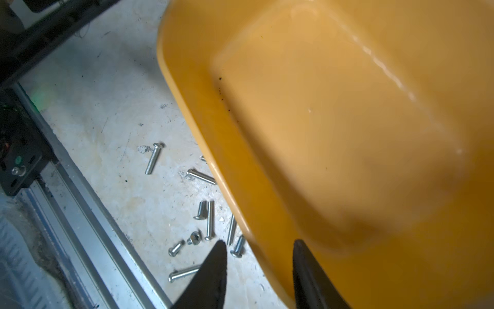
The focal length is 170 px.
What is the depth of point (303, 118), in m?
0.159
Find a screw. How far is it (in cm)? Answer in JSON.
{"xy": [158, 146], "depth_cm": 18.8}
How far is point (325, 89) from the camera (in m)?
0.159
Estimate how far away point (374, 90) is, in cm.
14.9
